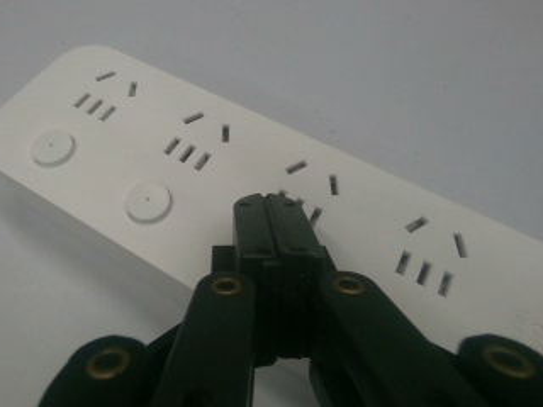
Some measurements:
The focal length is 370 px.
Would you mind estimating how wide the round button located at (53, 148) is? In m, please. 0.015
